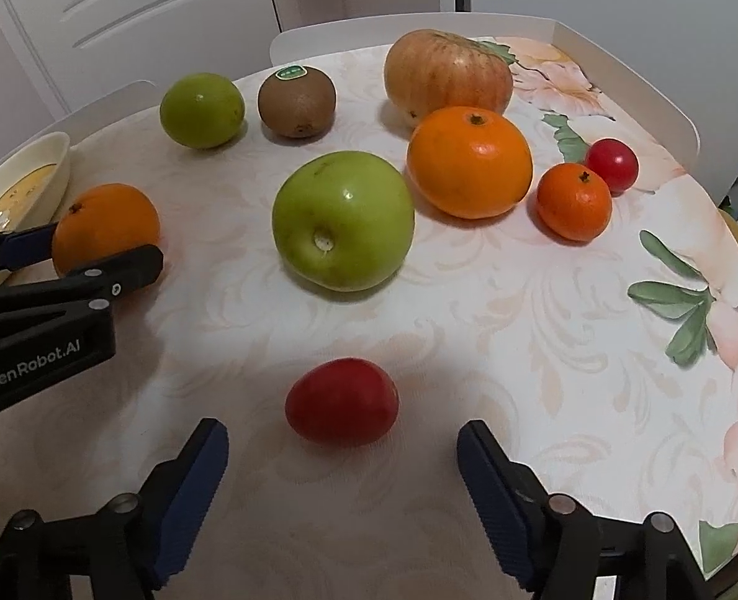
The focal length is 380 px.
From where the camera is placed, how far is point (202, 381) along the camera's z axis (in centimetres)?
13.7

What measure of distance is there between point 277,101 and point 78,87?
1.212 m

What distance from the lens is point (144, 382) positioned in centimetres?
13.7

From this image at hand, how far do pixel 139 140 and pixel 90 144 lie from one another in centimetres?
7.6

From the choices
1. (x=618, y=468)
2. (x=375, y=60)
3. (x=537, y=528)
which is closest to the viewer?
(x=537, y=528)

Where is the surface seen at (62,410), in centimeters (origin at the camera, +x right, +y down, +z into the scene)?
(-14.5, 5.0, 13.1)

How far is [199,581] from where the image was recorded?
0.313 feet

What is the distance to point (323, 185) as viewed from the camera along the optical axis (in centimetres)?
12.1

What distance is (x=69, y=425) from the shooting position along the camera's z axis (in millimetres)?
128

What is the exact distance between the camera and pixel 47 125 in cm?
80.8

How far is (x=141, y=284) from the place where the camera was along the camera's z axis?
0.139 m

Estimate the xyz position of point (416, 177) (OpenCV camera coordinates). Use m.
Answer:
(0.021, -0.053, 0.159)

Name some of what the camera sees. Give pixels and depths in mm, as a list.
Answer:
- big red-yellow apple [447,69]: 157 mm
- cloth-covered table [525,339]: 137 mm
- kiwi [296,100]: 194 mm
- cherry tomato [612,165]: 163 mm
- red tomato [343,401]: 105 mm
- small mandarin [574,200]: 144 mm

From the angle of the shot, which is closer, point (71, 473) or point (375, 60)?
point (71, 473)

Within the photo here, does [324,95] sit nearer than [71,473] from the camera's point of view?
No

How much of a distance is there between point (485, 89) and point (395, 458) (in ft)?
0.557

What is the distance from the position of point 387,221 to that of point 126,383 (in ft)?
0.417

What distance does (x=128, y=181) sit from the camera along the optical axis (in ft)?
0.713
